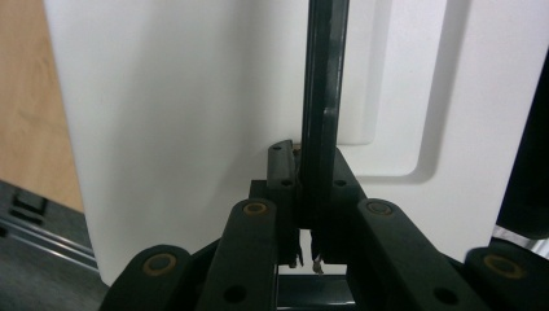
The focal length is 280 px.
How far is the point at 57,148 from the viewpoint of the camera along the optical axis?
299 millimetres

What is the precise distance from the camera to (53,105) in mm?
290

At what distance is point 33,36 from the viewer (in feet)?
0.902

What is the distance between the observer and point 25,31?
10.80 inches

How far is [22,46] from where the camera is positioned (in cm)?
27.7

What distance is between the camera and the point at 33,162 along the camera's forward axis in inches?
11.95

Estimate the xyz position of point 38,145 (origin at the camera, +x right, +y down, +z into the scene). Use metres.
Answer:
(-0.254, -0.011, 0.299)

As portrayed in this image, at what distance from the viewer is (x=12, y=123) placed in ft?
0.968

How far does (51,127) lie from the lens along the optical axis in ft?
0.968

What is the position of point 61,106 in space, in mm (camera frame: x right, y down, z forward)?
(-222, -51, 290)

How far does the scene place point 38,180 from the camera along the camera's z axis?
308mm

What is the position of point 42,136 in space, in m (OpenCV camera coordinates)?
(-0.248, -0.020, 0.297)
